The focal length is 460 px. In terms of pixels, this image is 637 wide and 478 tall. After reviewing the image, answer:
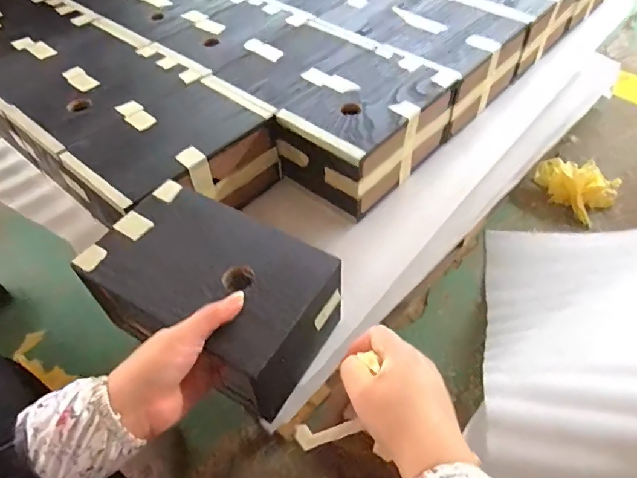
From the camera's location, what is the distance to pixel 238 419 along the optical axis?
0.783 m

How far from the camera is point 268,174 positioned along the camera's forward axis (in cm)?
63.3

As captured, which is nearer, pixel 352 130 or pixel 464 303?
pixel 352 130

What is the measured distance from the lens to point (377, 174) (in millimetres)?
578

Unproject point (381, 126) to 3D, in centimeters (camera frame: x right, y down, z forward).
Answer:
(7.7, -13.7, 56.0)

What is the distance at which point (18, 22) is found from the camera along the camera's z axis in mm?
763

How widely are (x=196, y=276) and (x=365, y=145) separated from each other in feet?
0.799

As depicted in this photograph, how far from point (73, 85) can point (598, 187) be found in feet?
3.573

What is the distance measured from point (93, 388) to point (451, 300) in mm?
766

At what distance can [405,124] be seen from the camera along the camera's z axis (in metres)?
0.565

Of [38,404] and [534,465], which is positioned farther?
[534,465]

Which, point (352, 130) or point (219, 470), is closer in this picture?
point (352, 130)

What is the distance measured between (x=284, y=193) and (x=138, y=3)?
0.457 metres

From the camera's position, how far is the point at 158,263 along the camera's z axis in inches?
17.18

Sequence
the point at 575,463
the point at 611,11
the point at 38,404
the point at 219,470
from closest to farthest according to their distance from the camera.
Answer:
the point at 38,404, the point at 575,463, the point at 219,470, the point at 611,11

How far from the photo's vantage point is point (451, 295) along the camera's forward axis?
964 mm

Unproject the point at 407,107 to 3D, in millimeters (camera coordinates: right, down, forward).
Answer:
(111, -165, 573)

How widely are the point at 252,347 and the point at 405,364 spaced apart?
12.5cm

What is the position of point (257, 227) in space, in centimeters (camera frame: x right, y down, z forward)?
(-6.0, -1.1, 46.0)

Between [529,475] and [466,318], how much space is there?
1.422 feet

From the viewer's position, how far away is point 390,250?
1.853 ft

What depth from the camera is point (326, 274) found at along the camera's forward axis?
1.368 ft

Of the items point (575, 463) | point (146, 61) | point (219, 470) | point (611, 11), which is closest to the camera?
point (575, 463)
